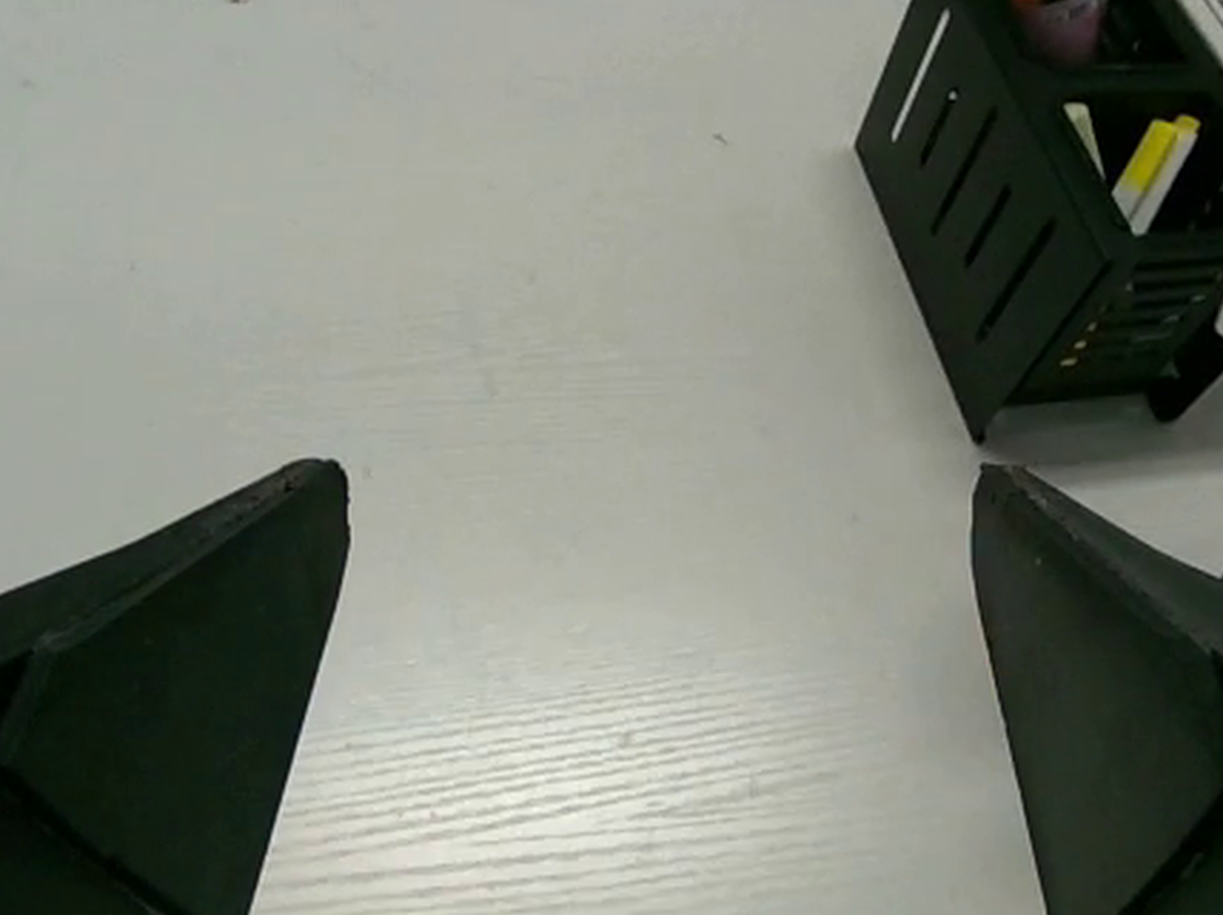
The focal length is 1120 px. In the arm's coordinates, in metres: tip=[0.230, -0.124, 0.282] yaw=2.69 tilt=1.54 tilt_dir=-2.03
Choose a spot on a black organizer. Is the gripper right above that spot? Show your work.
Black organizer: at (1047, 306)
Where the gripper would land: (505, 908)
Error right in the image ≈ 0.181 m
Error up in the image ≈ 0.207 m
Image right, in the arm's axes = (cos(yaw), sin(yaw)) = (cos(2.69), sin(2.69)) = (-0.900, 0.436)
Image up, in the arm's axes = (-sin(yaw), cos(yaw)) = (-0.436, -0.900)
Move = error right × image right + error up × image up = 0.181 × (-0.900, 0.436) + 0.207 × (-0.436, -0.900) = (-0.253, -0.107) m
New position = tip + move = (0.230, -0.124) + (-0.253, -0.107) = (-0.023, -0.231) m
Distance to move = √((-0.253)² + (-0.107)²) = 0.275 m
Lined up (within 0.02 m)? 0.275 ≥ 0.02, so no
